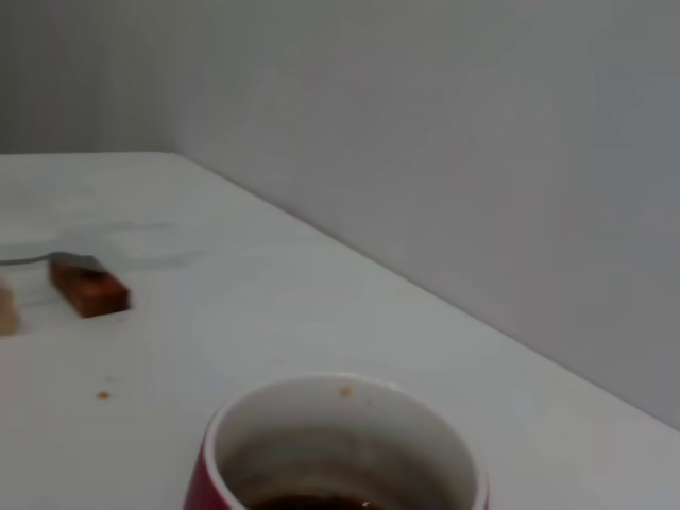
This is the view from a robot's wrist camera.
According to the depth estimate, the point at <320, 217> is 68.9 centimetres from the camera.
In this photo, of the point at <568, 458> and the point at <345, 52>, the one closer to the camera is the point at <568, 458>.
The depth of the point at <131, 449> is 35.7 centimetres.
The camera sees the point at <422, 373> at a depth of 47.0 centimetres.
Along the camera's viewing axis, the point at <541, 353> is 52.4 centimetres out.
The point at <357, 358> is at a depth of 47.5 centimetres.
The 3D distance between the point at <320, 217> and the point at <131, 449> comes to 37.5 centimetres.
